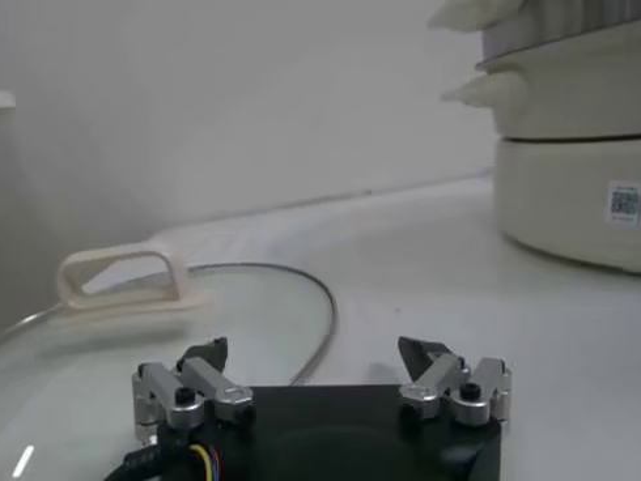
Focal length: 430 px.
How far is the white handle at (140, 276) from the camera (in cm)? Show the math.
Real span ≈ 8.8 cm
Endpoints: (56, 276), (187, 276)
Span in pixels = 187 - 56 = 131 px
Distance from the camera = focal length * real span / span in pixels = 430 * 8.8 / 131 = 28.9 cm
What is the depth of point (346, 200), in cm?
67.4
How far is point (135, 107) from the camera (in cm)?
66.4
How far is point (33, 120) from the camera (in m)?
0.674
